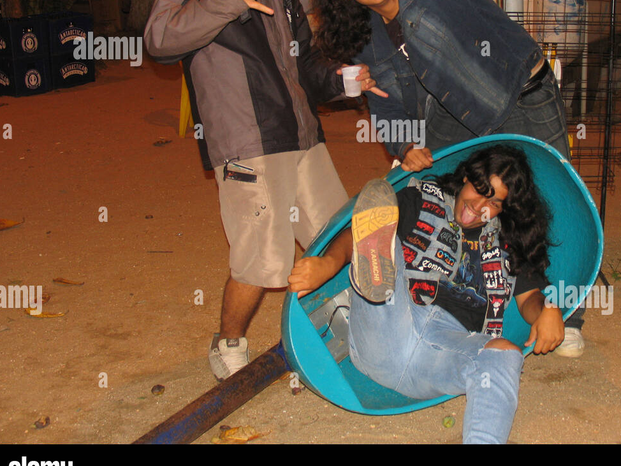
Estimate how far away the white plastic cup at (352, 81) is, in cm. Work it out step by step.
Edge pixels: (350, 65), (353, 97)
Real span ≈ 12.8 cm
Span in the image = √((353 − 350)² + (97 − 65)²) = 32 px
Focal length ≈ 770 px
Distance = focal length × real span ÷ span in the image = 770 × 12.8 ÷ 32 = 308.0 cm
